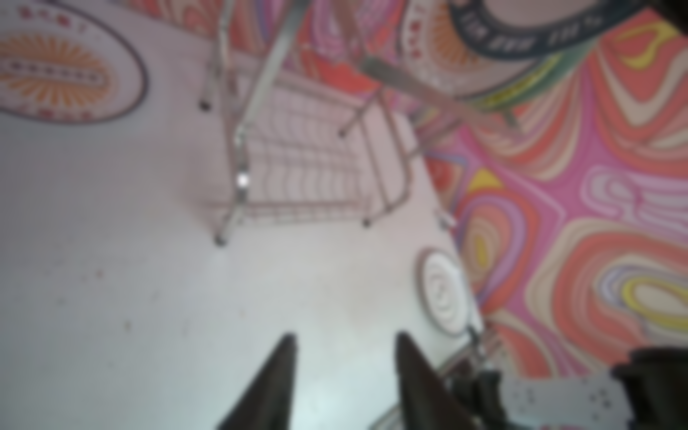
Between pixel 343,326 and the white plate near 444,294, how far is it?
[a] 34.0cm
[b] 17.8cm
a
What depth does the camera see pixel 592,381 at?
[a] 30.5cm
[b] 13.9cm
a
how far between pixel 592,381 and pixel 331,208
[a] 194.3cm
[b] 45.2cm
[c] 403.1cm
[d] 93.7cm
b
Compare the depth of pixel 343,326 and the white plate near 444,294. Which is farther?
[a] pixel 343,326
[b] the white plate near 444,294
b
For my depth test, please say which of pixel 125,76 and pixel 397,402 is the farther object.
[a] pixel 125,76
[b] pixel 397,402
b
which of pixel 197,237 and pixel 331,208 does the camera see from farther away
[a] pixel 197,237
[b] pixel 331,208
b
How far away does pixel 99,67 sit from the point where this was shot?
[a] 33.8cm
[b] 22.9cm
a
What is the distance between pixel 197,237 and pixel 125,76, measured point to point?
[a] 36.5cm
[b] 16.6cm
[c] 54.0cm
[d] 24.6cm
d
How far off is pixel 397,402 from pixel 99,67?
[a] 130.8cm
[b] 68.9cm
b
